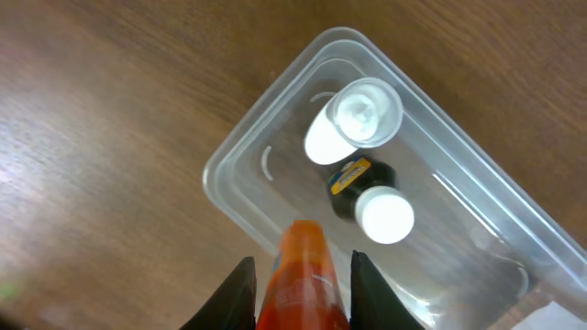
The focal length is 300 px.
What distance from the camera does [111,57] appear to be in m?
0.270

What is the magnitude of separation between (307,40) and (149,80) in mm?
148

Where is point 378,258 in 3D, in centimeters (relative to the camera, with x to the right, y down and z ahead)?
(8.5, 9.2, 29.0)

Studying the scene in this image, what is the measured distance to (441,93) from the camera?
26.9 centimetres

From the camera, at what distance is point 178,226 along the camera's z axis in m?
0.290

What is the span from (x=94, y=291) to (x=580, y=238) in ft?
1.580

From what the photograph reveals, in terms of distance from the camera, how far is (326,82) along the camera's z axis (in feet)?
0.884

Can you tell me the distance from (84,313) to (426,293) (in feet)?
1.143

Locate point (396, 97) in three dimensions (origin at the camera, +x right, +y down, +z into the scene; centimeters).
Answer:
(4.5, -2.8, 12.6)

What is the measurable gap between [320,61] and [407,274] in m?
0.225

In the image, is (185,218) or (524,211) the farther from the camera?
(185,218)

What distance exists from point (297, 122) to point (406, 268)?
0.583 feet

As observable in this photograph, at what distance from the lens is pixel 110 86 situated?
27.3 centimetres

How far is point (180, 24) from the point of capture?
265mm

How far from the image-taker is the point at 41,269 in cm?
29.8

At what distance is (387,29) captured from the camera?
26.3 centimetres

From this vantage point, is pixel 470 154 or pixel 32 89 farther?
pixel 32 89

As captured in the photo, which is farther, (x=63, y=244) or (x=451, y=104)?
(x=63, y=244)

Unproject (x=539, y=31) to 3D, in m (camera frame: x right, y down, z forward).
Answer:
(0.221, -0.118, 0.262)

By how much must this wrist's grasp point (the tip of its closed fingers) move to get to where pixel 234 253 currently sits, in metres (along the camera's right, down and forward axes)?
(-0.055, 0.053, 0.197)

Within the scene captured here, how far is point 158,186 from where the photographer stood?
28.5 cm

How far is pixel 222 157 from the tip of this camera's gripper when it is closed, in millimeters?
102

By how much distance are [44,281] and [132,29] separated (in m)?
0.266

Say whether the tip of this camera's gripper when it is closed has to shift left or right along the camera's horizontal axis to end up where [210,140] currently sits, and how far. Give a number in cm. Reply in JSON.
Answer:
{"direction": "left", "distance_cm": 7.5}

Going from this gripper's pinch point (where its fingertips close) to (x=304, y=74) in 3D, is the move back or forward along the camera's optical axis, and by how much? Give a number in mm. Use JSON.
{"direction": "forward", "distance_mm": 87}

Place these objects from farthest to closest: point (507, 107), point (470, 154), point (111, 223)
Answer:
point (111, 223), point (507, 107), point (470, 154)

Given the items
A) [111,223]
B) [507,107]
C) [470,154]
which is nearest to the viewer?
[470,154]
